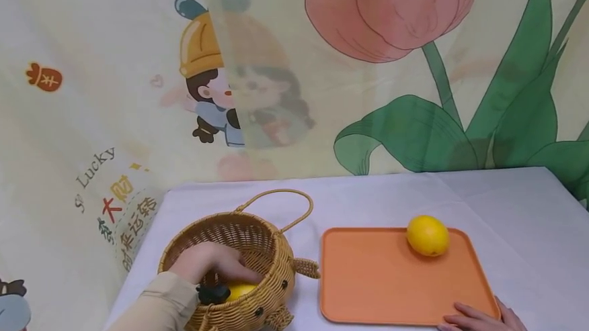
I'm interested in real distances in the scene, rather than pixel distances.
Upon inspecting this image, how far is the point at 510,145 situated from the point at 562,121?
0.111m

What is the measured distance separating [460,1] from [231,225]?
62.1 centimetres

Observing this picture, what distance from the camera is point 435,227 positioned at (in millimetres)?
617

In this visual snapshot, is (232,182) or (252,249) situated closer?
(252,249)

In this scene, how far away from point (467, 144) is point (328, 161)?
0.341 m

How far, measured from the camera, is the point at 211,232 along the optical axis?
0.656 metres

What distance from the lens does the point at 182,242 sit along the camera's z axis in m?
0.600

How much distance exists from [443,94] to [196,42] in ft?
1.664

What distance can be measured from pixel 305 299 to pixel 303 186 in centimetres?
32.5

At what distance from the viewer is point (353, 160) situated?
789 mm

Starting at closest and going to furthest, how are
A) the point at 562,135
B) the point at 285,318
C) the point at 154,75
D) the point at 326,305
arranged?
the point at 285,318, the point at 326,305, the point at 154,75, the point at 562,135

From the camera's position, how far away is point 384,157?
83.8cm

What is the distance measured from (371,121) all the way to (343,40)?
212mm

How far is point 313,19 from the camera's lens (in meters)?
0.532

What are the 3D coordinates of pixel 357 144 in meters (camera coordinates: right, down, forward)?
(0.148, -0.055, 0.747)

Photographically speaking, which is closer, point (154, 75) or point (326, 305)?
point (326, 305)

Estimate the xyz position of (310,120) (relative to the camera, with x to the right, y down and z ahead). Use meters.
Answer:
(0.035, -0.110, 0.699)

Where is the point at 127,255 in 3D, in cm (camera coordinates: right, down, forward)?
(-39.3, 23.7, 75.1)

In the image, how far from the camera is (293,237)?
70.4 centimetres

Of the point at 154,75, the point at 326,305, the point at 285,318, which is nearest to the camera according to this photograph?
the point at 285,318

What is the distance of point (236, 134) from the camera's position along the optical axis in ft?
2.412

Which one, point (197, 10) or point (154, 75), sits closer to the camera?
point (197, 10)

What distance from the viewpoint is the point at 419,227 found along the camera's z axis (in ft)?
2.023
